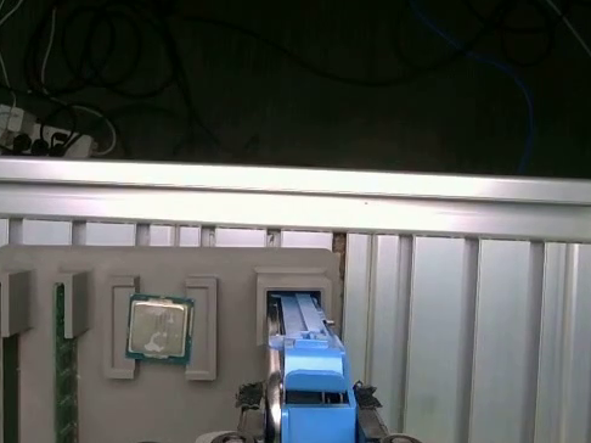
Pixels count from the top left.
Would the processor chip @ x=159, y=320 sit on the right once the photo is rotated through 180 degrees?
Options: yes | no
yes
To centre the grey parts tray @ x=133, y=402 in the photo, should the camera be panned left or right?
Options: left | right
left
